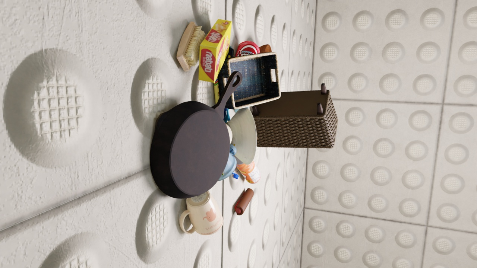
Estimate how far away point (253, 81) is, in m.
0.981
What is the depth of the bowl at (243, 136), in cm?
102.1
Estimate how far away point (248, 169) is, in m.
1.215
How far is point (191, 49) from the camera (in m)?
0.776
